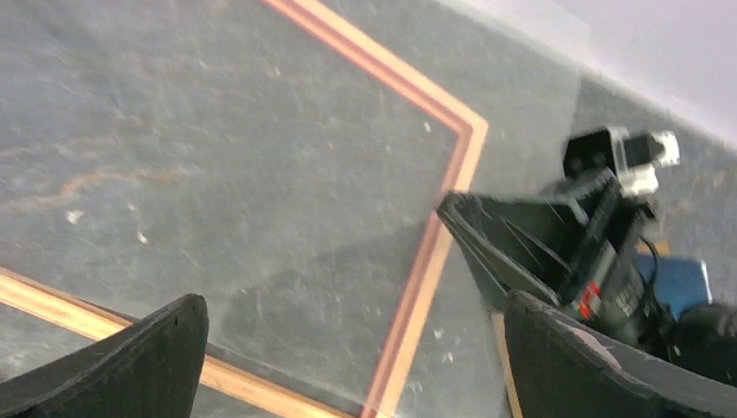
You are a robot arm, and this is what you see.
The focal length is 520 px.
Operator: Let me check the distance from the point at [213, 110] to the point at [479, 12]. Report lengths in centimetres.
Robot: 33.4
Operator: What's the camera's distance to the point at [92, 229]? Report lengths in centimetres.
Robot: 36.1
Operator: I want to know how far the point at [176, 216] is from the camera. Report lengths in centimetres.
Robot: 39.1
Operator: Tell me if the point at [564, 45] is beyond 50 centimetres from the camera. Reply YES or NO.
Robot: YES
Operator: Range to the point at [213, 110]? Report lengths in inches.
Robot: 16.7
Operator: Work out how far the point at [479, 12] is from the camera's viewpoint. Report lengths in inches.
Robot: 23.4
